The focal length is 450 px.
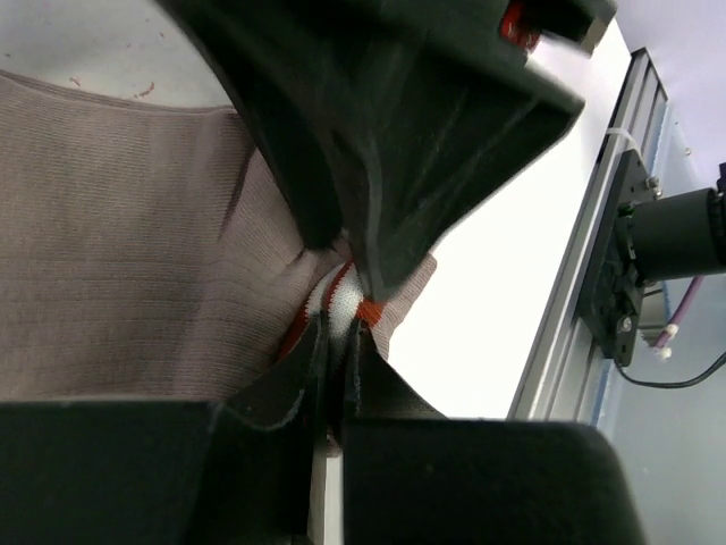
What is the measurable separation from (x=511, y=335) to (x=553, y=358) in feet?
0.14

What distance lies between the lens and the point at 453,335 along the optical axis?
8.44 inches

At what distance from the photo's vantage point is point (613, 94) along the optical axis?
1.380 feet

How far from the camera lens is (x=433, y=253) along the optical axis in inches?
8.43

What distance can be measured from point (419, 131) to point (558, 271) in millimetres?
233

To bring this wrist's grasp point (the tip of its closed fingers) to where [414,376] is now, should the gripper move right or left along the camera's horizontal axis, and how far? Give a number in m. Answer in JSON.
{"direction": "right", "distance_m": 0.029}

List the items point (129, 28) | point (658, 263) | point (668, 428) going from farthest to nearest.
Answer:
point (668, 428), point (658, 263), point (129, 28)

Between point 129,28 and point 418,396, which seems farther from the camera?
point 129,28

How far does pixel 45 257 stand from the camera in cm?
11.4

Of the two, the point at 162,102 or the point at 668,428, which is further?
the point at 668,428

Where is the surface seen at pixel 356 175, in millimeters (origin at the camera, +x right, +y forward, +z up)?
(-1, 89, 20)

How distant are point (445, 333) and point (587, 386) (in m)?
0.14

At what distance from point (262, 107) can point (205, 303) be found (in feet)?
0.21

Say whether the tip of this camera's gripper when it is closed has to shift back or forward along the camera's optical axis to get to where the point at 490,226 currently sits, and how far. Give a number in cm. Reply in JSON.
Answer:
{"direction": "forward", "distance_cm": 10.0}

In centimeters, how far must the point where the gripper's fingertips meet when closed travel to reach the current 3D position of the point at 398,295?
3.5

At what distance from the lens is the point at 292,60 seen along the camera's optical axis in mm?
61

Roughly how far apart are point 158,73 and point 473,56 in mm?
105

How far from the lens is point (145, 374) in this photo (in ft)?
0.41

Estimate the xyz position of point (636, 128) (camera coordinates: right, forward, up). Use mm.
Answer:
(278, 443, 148)

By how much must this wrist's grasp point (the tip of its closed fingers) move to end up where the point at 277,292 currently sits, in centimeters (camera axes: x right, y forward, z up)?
(-2.3, 0.4, 1.2)

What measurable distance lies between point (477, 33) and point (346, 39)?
0.03 metres

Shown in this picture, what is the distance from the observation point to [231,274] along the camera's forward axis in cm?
14.5

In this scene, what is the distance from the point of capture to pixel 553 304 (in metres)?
0.29

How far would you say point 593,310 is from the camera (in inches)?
11.56

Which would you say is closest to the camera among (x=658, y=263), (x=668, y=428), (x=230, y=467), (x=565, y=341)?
(x=230, y=467)

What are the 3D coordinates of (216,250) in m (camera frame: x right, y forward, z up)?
(-0.047, 0.144, 0.008)
